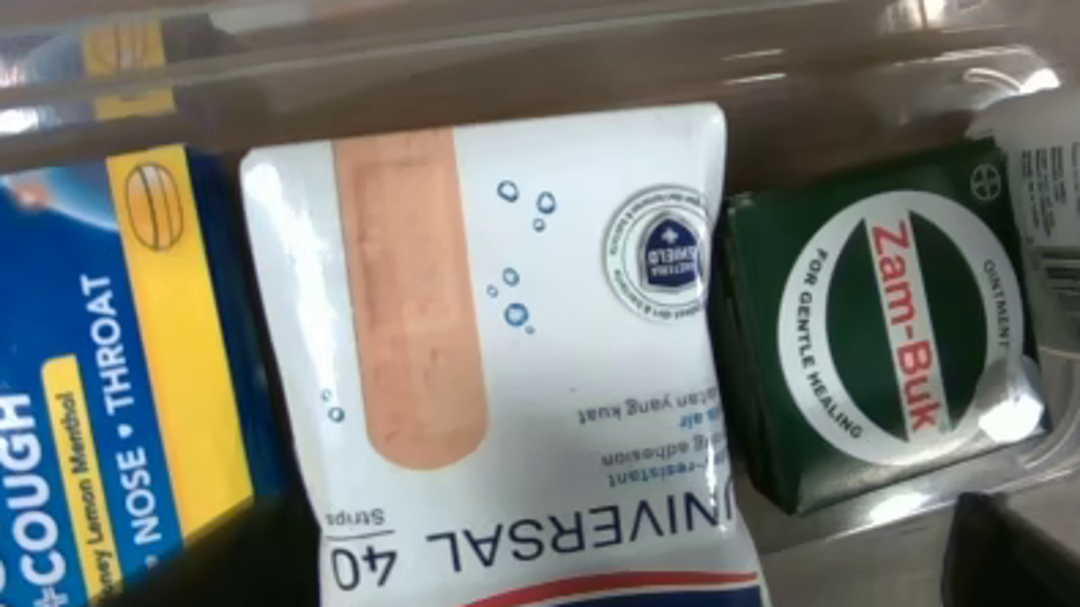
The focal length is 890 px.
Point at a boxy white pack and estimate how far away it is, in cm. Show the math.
Position in the image: (479, 252)
Endpoints: (295, 443), (716, 399)
Size in pixels = sqrt((716 - 295)**2 + (443 - 399)**2) = 423 px
True size ~ 7.2 cm
Depth = focal length * true size / size in pixels = 890 * 7.2 / 423 = 15.1 cm
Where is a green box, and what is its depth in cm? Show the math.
Position in the image: (868, 315)
Endpoints: (840, 175), (909, 473)
Size in pixels = sqrt((909 - 840)**2 + (473 - 175)**2) = 306 px
True size ~ 6.2 cm
Depth = focal length * true size / size in pixels = 890 * 6.2 / 306 = 18.0 cm
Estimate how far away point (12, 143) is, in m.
0.167
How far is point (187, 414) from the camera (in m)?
0.146
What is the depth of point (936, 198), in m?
0.182
